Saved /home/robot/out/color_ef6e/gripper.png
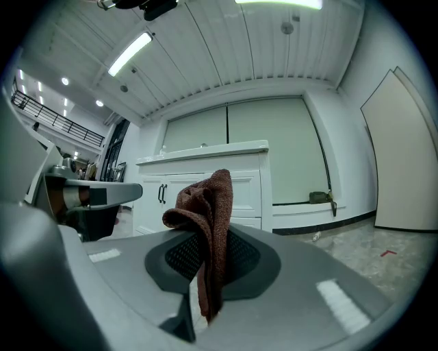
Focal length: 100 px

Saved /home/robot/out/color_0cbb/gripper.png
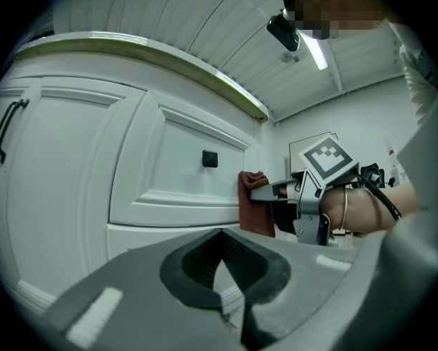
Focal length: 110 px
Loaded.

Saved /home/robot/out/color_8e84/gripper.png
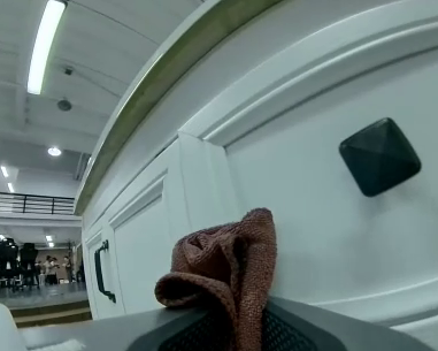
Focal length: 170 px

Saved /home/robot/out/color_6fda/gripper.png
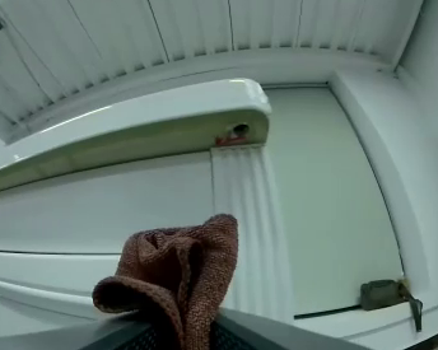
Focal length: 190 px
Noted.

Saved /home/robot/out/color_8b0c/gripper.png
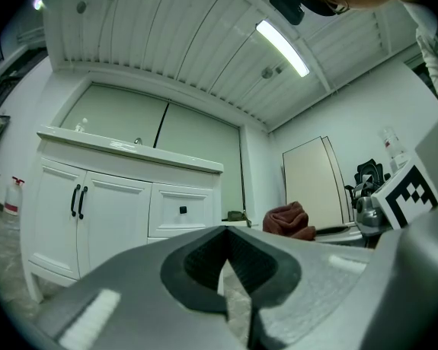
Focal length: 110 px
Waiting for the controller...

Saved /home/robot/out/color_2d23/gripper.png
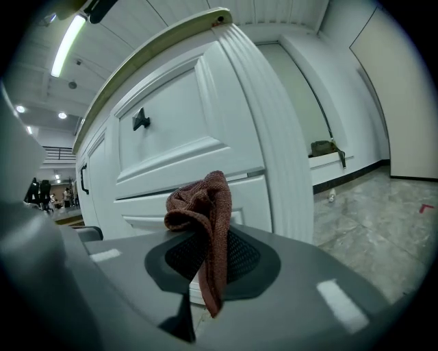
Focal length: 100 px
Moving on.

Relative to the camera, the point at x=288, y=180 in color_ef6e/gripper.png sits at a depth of five feet.
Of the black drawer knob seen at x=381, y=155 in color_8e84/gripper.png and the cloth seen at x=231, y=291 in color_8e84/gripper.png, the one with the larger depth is the cloth.
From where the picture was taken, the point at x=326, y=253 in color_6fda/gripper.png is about four feet away.
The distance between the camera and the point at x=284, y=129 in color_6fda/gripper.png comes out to six feet.
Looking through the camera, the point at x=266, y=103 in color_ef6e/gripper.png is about six feet away.
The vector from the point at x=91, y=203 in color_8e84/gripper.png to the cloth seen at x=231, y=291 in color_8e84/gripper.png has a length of two feet.
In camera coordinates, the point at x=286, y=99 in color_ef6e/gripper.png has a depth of six feet.
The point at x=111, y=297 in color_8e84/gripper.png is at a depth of one foot.
